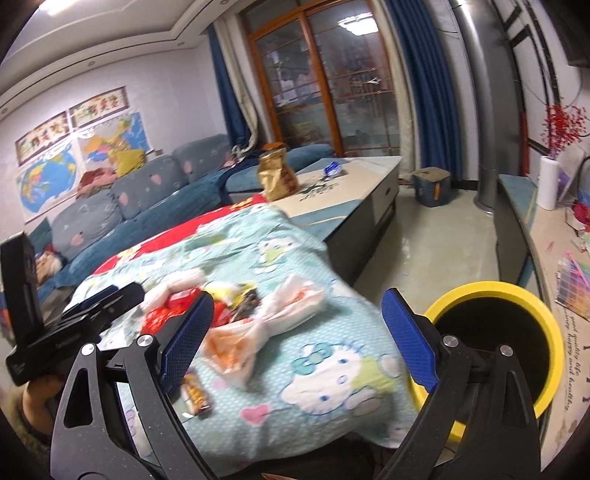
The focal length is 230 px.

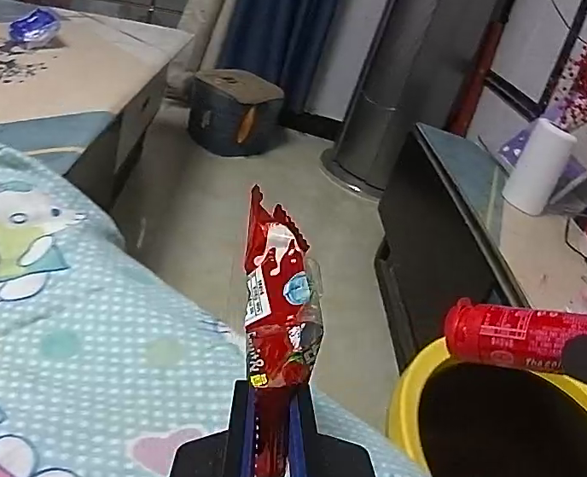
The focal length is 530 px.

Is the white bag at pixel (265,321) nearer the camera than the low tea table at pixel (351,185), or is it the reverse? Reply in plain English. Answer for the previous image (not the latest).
Looks like the white bag.

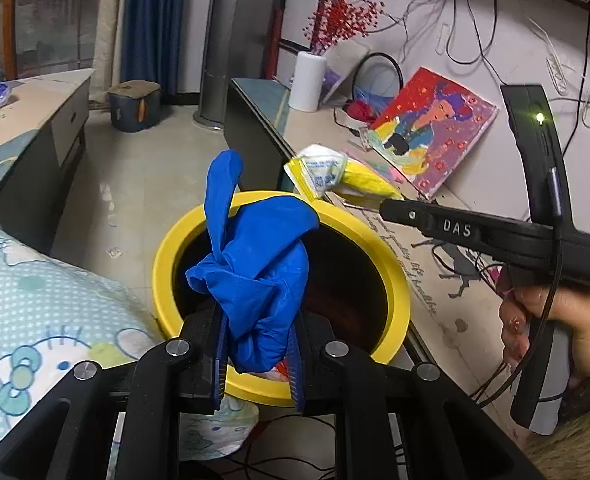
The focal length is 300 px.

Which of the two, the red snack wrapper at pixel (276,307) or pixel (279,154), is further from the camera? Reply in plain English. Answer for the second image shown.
Probably pixel (279,154).

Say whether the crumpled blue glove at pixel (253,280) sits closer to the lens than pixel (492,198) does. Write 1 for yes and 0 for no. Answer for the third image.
1

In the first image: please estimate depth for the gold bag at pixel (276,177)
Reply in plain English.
It's roughly 1136mm from the lens.

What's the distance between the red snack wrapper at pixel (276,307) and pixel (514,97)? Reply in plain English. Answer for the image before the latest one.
I get 1775mm.

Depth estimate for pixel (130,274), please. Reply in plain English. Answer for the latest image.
The camera is 838mm from pixel (130,274).

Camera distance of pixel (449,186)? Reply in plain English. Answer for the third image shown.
752mm from the camera.

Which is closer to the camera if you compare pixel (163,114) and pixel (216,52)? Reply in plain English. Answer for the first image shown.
The closer one is pixel (216,52).

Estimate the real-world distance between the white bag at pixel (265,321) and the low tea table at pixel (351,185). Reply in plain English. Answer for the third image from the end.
Just about 1006mm.

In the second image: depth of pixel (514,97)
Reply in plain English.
I'd say 1643mm.

